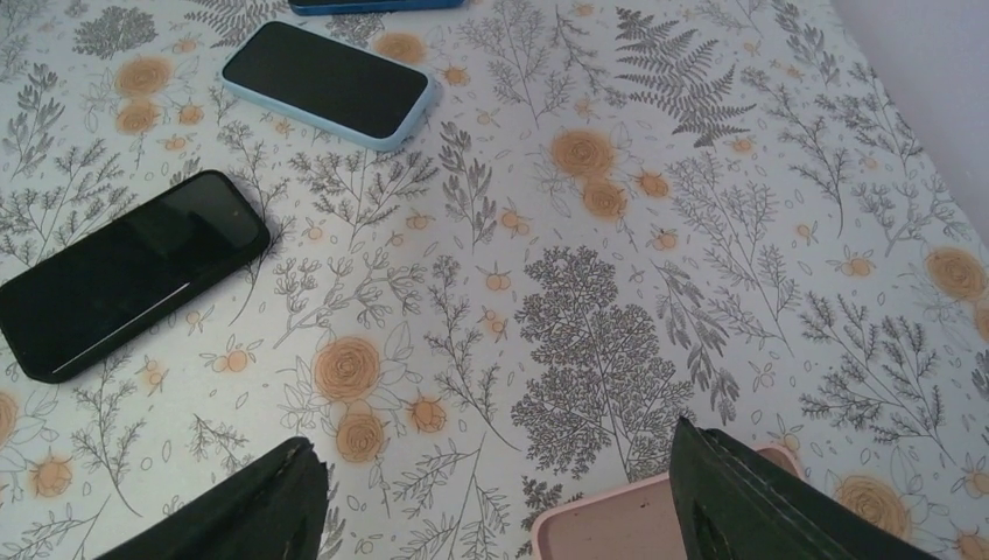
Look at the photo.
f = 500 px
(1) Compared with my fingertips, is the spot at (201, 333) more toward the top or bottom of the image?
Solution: The spot at (201, 333) is nearer the top of the image than the fingertips.
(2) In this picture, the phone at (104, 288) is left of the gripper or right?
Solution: It's left for the phone at (104, 288).
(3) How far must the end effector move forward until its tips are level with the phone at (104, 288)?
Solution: Still 7.5 inches.
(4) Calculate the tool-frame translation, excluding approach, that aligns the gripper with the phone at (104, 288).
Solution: Move 9.6 inches left and 2.3 inches down.
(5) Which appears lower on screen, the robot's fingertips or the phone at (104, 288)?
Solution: In the picture, the robot's fingertips appear lower than the phone at (104, 288).
